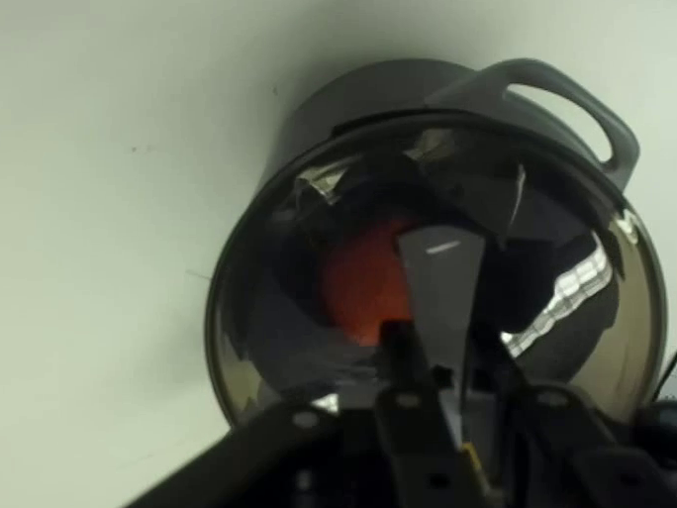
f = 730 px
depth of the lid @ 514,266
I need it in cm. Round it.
18
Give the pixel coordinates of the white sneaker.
can't see any white sneaker
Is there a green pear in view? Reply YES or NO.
NO
